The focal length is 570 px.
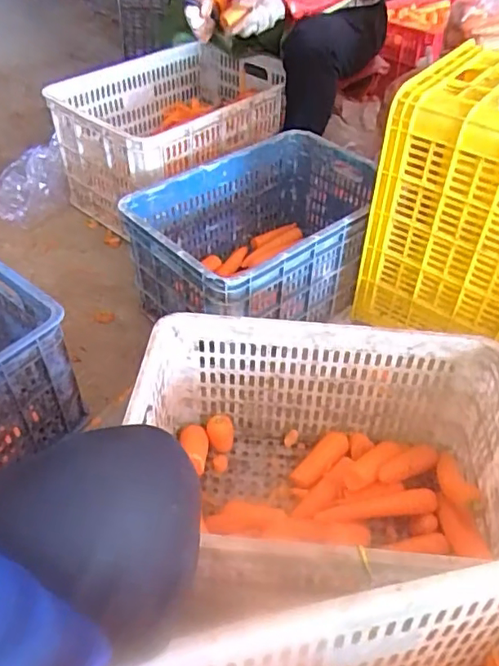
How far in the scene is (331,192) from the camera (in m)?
1.41

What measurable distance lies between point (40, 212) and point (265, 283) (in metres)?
0.84

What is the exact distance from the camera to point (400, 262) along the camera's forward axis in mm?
1112

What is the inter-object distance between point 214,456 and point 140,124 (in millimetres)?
1132

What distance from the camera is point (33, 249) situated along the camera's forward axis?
1484 mm

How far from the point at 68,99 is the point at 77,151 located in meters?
0.17

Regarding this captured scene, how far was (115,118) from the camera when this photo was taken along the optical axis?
1.63 m

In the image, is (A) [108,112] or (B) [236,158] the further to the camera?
(A) [108,112]

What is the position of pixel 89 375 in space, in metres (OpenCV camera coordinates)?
(-0.331, 0.087, 1.177)

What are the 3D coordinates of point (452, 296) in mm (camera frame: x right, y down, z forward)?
(388, -71, 1075)

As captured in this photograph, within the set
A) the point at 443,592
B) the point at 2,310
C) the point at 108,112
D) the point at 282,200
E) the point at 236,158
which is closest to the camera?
the point at 443,592

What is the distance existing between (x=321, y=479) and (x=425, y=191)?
53.4cm

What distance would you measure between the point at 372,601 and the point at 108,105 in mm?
1489

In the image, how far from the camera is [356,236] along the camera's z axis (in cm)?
114.8

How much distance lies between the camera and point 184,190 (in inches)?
48.55

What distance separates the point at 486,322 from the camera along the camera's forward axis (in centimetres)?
105.7

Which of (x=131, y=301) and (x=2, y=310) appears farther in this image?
(x=131, y=301)

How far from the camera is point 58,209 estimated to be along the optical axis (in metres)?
1.58

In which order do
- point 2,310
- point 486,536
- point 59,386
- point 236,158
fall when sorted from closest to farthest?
point 486,536
point 59,386
point 2,310
point 236,158

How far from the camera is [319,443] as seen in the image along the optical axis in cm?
98.6

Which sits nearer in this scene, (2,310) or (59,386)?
(59,386)

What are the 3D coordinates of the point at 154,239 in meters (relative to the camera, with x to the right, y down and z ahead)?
(-0.180, -0.178, 1.070)

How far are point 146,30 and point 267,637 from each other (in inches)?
88.59
